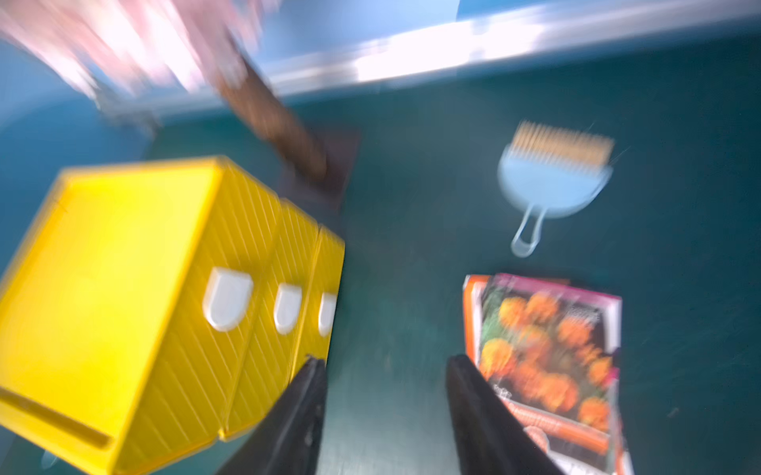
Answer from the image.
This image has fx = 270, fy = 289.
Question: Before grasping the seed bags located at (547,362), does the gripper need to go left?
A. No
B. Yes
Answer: A. No

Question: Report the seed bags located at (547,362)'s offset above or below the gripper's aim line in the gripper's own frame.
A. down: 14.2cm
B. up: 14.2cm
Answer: A. down: 14.2cm

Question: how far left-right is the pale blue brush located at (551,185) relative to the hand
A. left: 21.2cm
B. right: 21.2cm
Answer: B. right: 21.2cm

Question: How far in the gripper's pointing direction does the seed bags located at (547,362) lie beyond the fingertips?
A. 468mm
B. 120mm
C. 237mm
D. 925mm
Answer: B. 120mm

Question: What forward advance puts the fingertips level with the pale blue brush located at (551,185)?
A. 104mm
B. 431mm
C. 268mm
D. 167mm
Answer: C. 268mm

